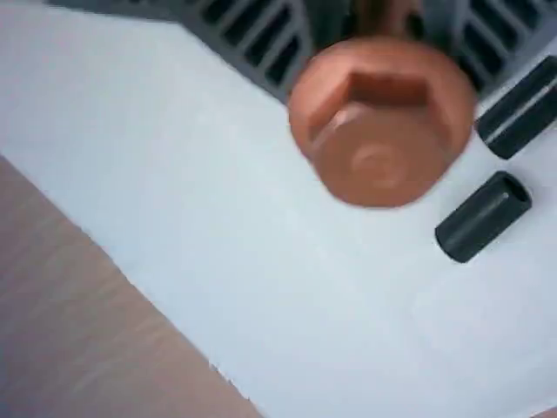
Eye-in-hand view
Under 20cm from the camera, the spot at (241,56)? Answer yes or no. yes
